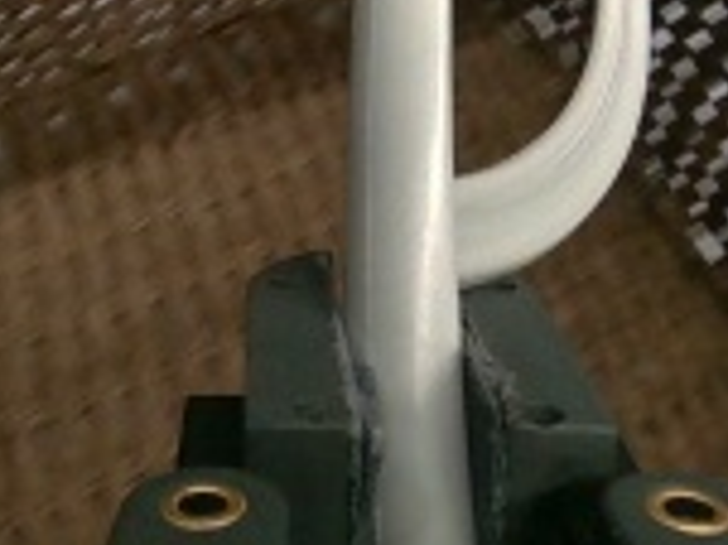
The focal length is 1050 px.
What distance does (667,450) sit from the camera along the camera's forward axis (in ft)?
1.01

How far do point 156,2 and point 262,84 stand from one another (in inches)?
1.80

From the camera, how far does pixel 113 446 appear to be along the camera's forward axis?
0.29 metres

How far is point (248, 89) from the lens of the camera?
1.169ft

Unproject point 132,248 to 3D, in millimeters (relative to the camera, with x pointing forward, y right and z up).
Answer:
(322, -72, 7)

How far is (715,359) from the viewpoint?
324mm

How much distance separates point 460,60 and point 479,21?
19mm

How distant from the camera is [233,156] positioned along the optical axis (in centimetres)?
34.2

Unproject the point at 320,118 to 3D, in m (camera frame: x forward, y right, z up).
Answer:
(0.353, -0.015, 0.052)

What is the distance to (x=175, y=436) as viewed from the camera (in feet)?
0.96

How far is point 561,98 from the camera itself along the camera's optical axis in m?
0.37

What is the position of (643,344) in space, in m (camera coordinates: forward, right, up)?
(0.325, 0.084, -0.022)

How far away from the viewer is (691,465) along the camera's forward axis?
307 millimetres

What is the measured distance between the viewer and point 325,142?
34.9 centimetres

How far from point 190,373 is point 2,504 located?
6.3 centimetres
